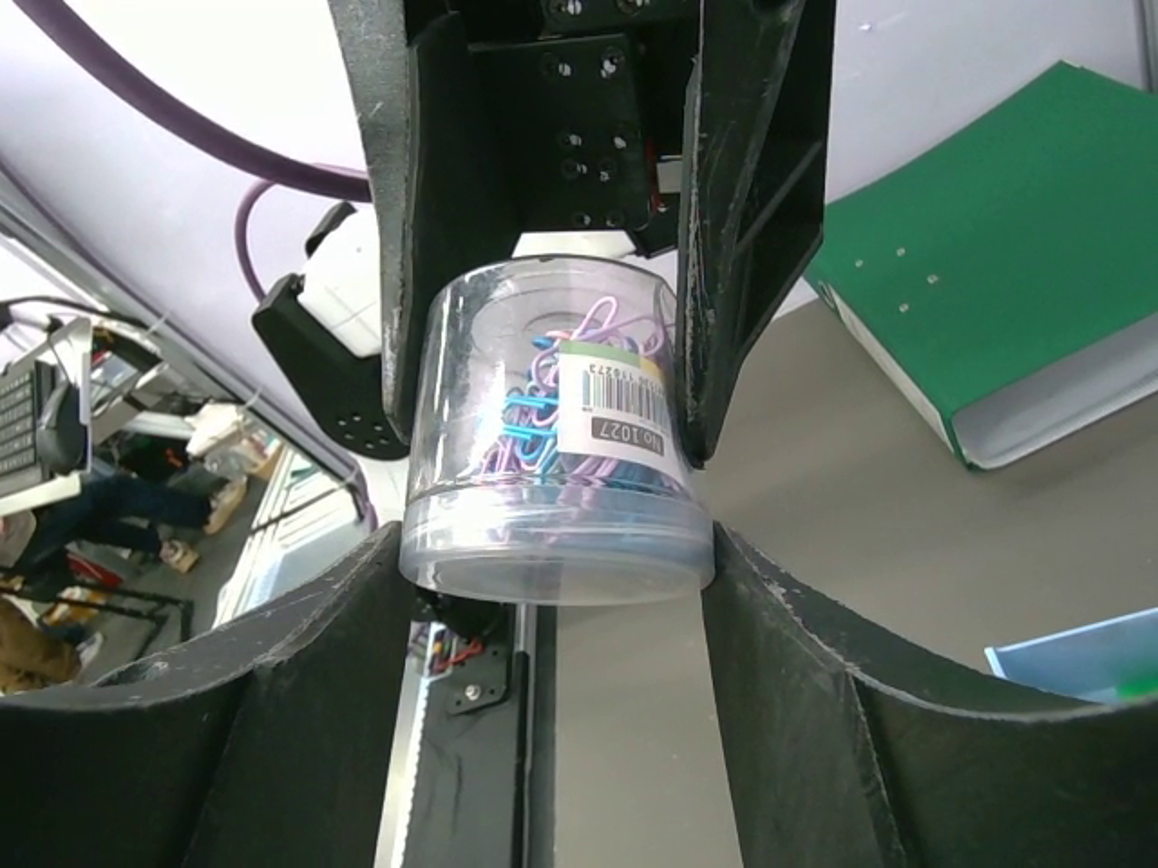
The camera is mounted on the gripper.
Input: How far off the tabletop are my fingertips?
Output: ~392 millimeters
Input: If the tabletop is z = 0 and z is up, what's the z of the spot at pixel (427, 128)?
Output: ~458 millimeters
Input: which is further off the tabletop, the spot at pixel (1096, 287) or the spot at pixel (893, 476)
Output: the spot at pixel (1096, 287)
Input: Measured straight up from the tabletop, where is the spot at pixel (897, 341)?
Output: ~74 millimeters
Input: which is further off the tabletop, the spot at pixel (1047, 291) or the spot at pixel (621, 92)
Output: the spot at pixel (621, 92)
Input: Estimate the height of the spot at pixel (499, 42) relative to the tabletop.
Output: ~456 millimeters
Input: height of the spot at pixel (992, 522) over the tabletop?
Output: ~0 millimeters
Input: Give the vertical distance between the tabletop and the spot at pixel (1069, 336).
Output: ~75 millimeters
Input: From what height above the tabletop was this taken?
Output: ~491 millimeters
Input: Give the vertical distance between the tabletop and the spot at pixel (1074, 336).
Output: ~75 millimeters
